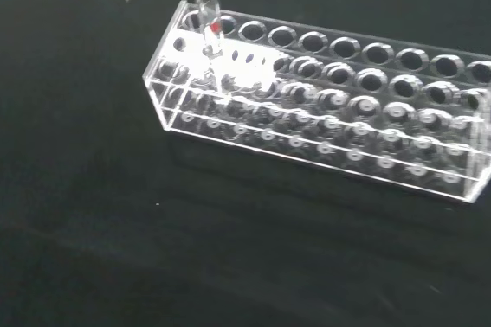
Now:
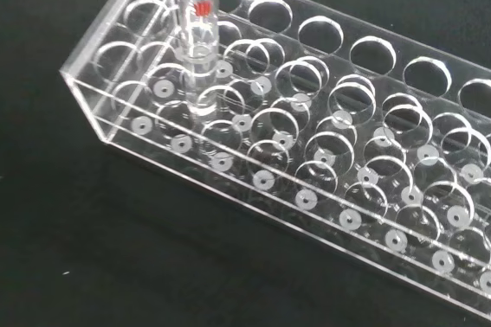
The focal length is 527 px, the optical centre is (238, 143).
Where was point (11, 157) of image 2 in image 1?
[111, 146]
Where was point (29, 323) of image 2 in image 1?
[139, 234]
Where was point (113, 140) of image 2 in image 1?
[172, 126]
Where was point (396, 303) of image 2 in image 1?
[363, 189]
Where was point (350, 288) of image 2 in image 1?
[333, 186]
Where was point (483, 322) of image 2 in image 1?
[420, 192]
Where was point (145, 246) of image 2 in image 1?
[202, 183]
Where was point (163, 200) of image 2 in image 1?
[208, 155]
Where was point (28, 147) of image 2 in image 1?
[120, 139]
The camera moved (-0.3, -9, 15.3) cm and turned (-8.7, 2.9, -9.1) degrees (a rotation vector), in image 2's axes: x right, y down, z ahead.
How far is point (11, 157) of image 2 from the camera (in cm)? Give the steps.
Match in image 1: (111, 146)
Lens distortion: small
Corrected for the turn = (111, 146) rotated by (8.7, -2.9, 9.1) degrees = (88, 42)
Disparity in y = 42 - 157 = -115 px
Pixels from centre = 42 - 143 = -101 px
Depth = (focal length * move down - pixels from centre * move ahead) / disparity = (527 * (-9) - (-101) * 15.3) / (-115) = (-4743 - (-1545.3)) / (-115) = -3197.7 / (-115) = 27.8 cm
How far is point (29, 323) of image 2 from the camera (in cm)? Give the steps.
Match in image 1: (139, 234)
Lens distortion: small
Corrected for the turn = (139, 234) rotated by (8.7, -2.9, 9.1) degrees = (106, 135)
Disparity in y = 135 - 323 = -188 px
Pixels from centre = 135 - 143 = -8 px
Depth = (focal length * move down - pixels from centre * move ahead) / disparity = (527 * (-9) - (-8) * 15.3) / (-188) = (-4743 - (-122.4)) / (-188) = -4620.6 / (-188) = 24.6 cm
